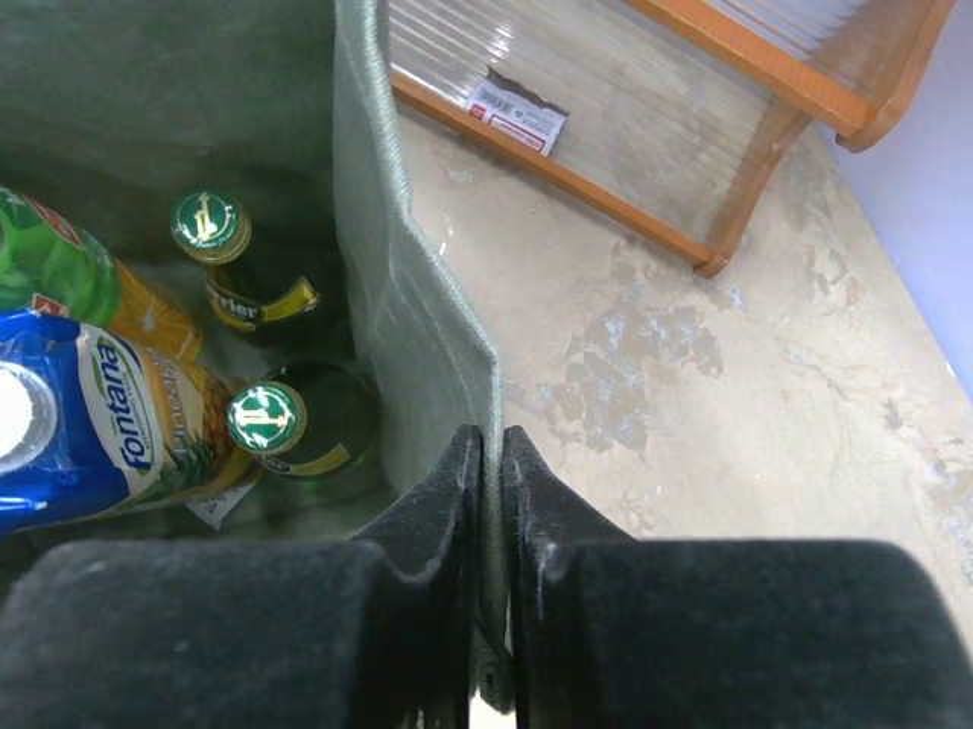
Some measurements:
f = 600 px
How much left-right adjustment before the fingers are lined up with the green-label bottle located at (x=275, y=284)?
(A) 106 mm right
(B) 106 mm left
B
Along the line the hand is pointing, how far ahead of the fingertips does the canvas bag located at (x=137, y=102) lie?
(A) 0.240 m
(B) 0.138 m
B
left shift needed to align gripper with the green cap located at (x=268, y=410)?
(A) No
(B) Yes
B
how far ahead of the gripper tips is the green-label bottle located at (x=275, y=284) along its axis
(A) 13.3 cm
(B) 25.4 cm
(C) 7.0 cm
A
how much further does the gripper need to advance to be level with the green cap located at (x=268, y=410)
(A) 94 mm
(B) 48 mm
B
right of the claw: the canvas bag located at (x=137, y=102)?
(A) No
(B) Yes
A
